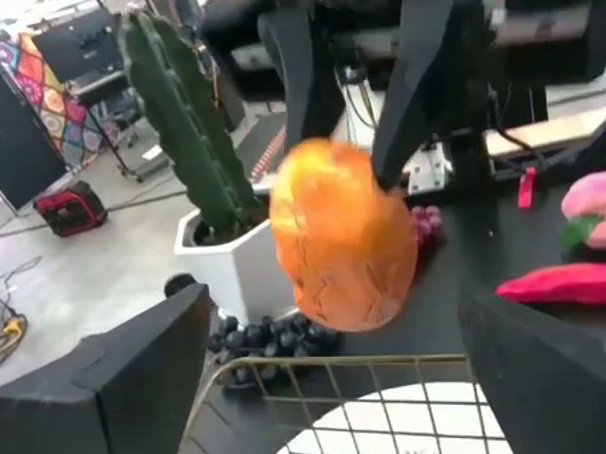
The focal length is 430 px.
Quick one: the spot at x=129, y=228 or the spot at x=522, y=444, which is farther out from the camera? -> The spot at x=129, y=228.
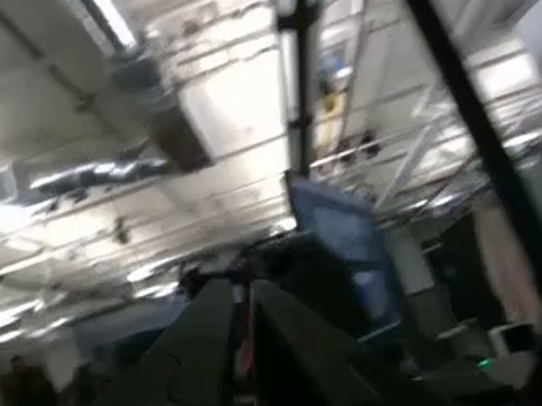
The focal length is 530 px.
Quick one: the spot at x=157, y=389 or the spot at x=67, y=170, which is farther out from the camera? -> The spot at x=67, y=170.
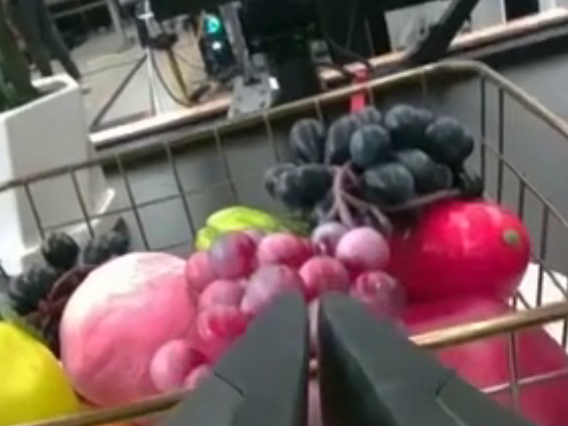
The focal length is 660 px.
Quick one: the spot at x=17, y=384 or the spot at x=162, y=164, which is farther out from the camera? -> The spot at x=162, y=164.
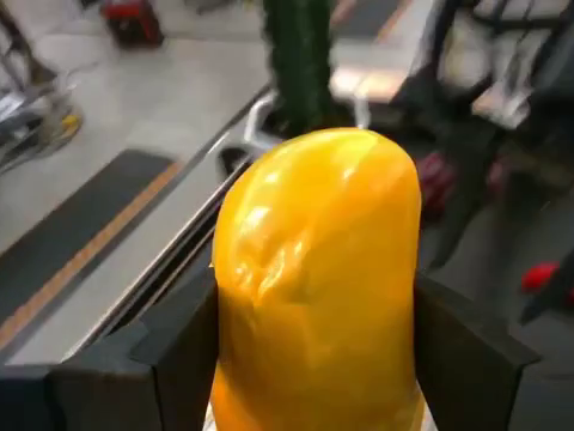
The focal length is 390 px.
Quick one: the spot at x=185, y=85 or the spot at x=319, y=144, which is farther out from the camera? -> The spot at x=185, y=85.
